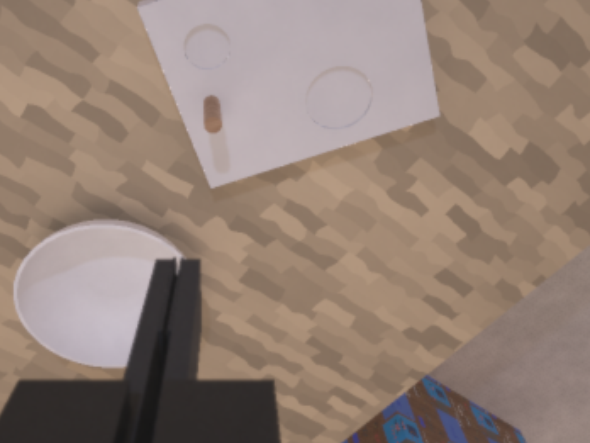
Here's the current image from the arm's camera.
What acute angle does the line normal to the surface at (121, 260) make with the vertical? 0 degrees
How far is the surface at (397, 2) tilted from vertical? 90 degrees
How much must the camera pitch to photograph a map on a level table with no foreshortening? 35 degrees
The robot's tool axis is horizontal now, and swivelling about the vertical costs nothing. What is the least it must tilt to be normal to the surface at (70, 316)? 47 degrees
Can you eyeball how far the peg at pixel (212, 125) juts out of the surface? 4 cm
